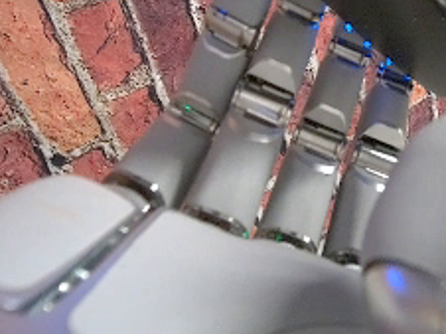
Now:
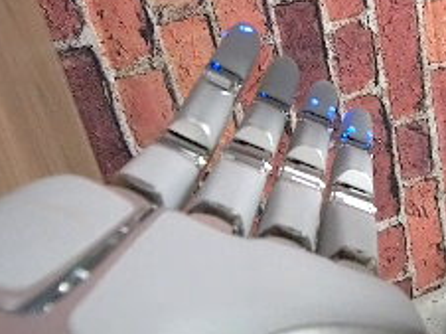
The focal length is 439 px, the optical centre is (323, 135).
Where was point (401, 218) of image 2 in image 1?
hidden
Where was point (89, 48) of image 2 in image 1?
out of view
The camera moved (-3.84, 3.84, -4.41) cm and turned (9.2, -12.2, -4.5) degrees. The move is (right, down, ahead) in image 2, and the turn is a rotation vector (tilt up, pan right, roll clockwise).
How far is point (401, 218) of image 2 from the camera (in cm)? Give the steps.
Same point in image 1: hidden, so can't triangulate
Estimated depth ≈ 68.5 cm
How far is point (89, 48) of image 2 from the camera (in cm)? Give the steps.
Same point in image 1: out of view, so can't triangulate
Estimated depth ≈ 50.6 cm
